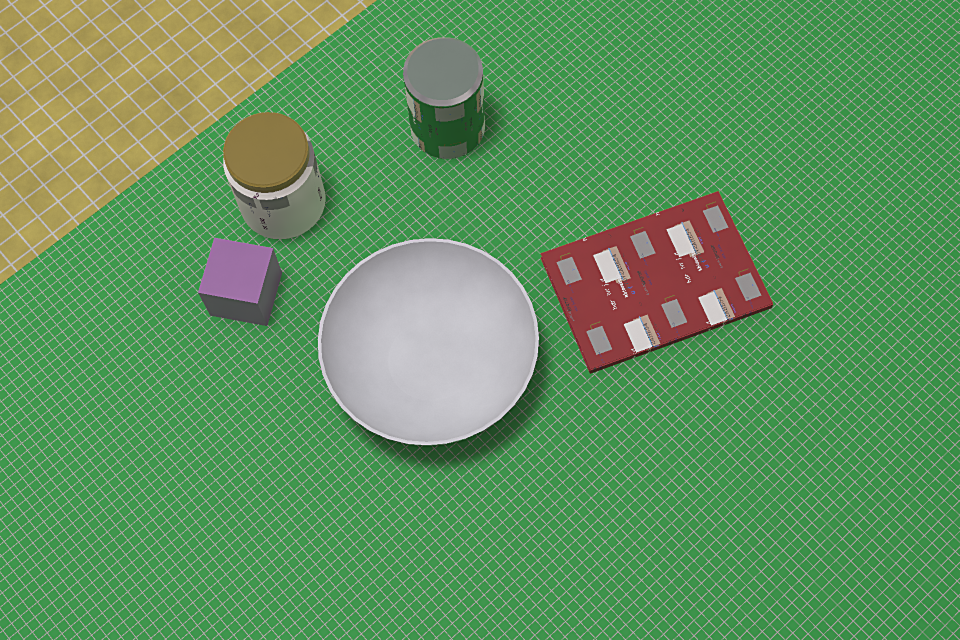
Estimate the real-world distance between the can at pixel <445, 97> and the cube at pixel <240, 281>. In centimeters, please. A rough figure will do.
The can at pixel <445, 97> and the cube at pixel <240, 281> are 25 cm apart.
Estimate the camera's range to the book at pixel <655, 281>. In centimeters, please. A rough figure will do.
The z-distance from the camera to the book at pixel <655, 281> is 134 cm.
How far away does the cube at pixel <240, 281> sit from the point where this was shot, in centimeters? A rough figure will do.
The cube at pixel <240, 281> is at a depth of 130 cm.
